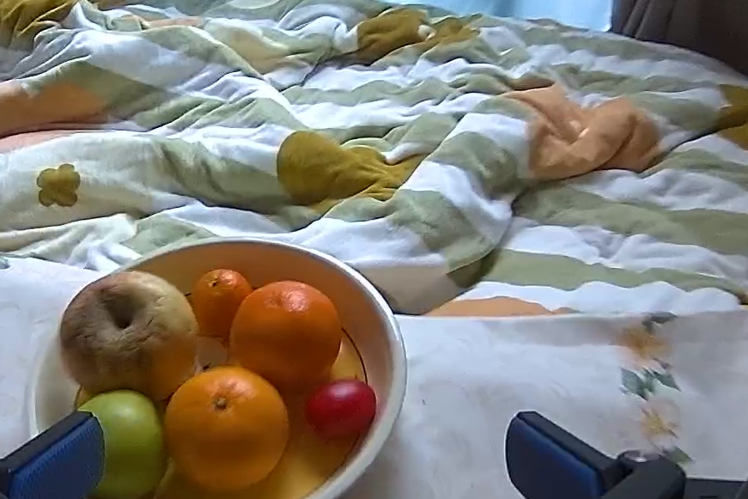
Q: Measure the width of the red tomato-like fruit from the image.
Options: 2cm | 3cm | 7cm
A: 3cm
Q: Where along the depth axis is the bowl, counting from the camera?
Options: 17cm | 34cm | 5cm | 9cm
A: 34cm
Q: The red tomato-like fruit — depth?
Options: 29cm | 59cm | 21cm | 42cm
A: 29cm
